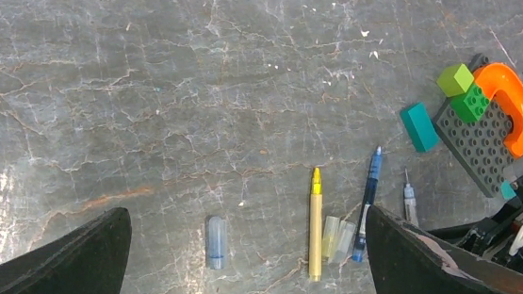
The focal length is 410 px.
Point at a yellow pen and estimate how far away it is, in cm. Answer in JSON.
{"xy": [316, 204], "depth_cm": 38.1}
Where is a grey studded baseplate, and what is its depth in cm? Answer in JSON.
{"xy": [473, 138], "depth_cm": 47.3}
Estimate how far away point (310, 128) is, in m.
0.39
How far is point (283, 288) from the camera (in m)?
0.37
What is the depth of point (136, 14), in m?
0.33
